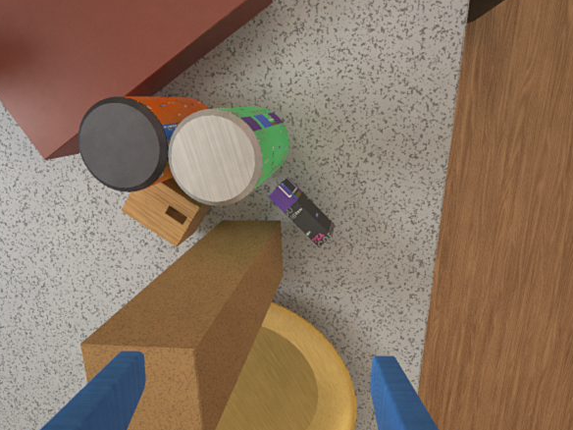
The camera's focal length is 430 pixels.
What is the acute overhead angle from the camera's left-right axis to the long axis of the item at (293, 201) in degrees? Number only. 44
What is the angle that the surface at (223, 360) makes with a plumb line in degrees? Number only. 0
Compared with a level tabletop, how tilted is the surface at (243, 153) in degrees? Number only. 0
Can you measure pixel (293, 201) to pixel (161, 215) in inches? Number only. 5
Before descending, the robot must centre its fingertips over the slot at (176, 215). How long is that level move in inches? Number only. 5
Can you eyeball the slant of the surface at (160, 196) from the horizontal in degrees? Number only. 0
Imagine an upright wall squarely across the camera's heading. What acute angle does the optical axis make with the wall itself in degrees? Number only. 18
